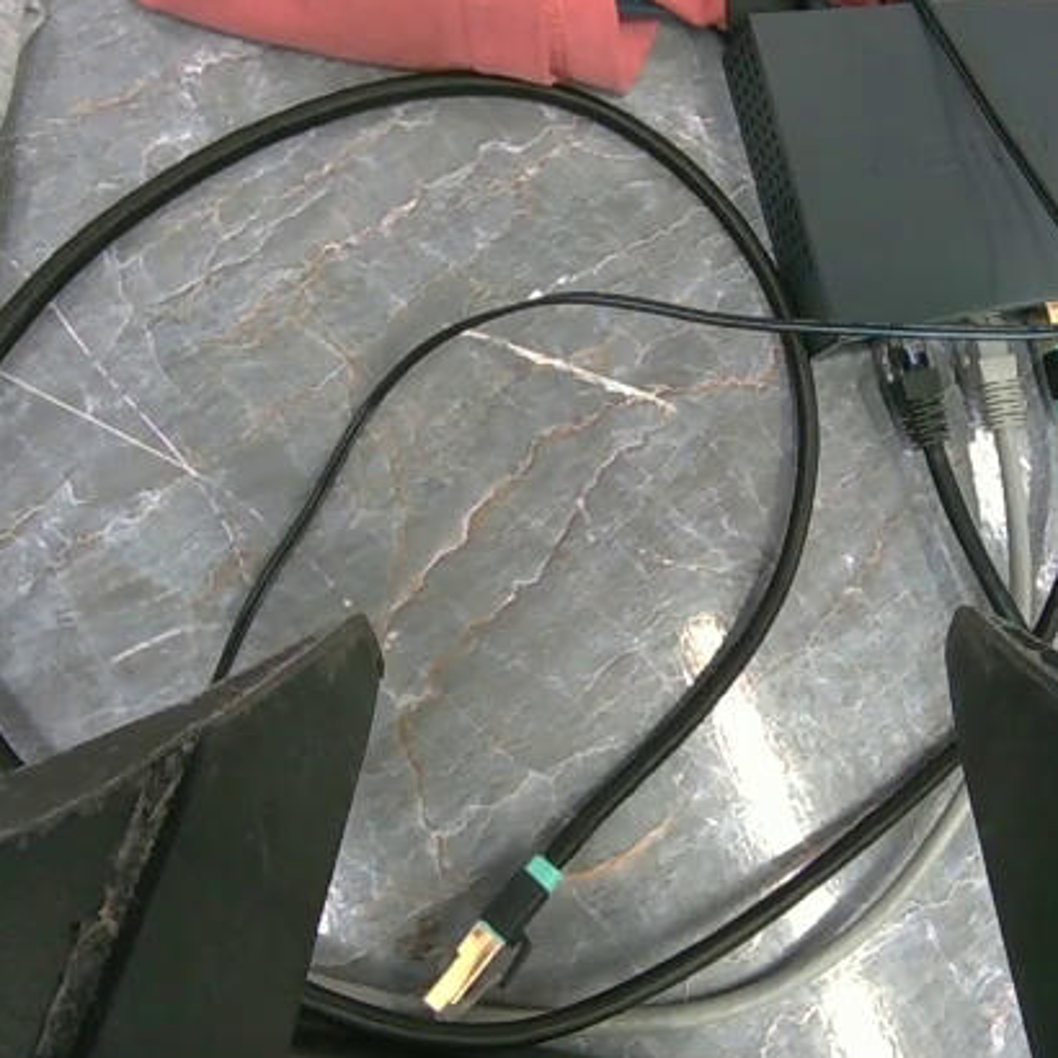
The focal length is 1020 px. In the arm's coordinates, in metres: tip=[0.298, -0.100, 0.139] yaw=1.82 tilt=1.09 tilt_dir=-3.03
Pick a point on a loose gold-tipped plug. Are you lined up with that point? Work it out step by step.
Loose gold-tipped plug: pixel (473, 961)
Where the gripper would land if lowered straight down: (545, 671)
Offset right in the picture ≈ -0.019 m
Offset up in the picture ≈ -0.070 m
Picture right, in the arm's axes = (cos(yaw), sin(yaw)) = (cos(1.82), sin(1.82)) = (-0.247, 0.969)
Picture up, in the arm's axes = (-sin(yaw), cos(yaw)) = (-0.969, -0.247)
Move = offset right · picture right + offset up · picture up = -0.019 · (-0.247, 0.969) + (-0.070) · (-0.969, -0.247) = (0.073, -0.001) m
New position = tip + move = (0.298, -0.100) + (0.073, -0.001) = (0.371, -0.101) m
Length of the move = √(0.073² + (-0.001)²) = 0.073 m
Lined up (within 0.02 m)? 0.073 ≥ 0.02, so no
